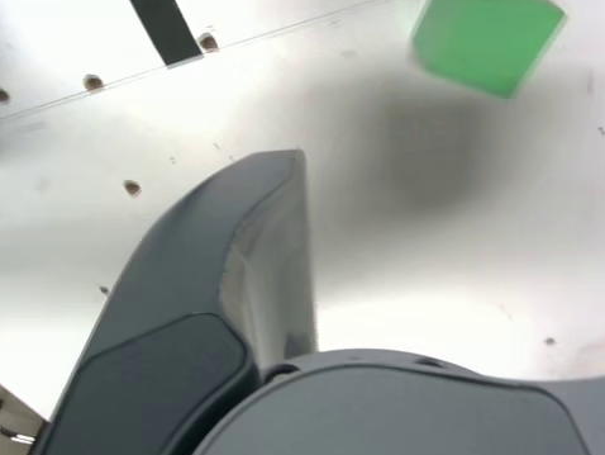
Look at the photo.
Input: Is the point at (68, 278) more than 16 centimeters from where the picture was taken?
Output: yes
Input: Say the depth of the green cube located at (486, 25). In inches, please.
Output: 7.3 inches
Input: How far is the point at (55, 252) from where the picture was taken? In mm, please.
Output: 328 millimeters
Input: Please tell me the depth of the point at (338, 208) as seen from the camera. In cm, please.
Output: 30.0 centimeters
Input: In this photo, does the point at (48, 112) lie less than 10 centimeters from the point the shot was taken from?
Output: no
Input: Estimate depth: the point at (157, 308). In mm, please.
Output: 77 millimeters
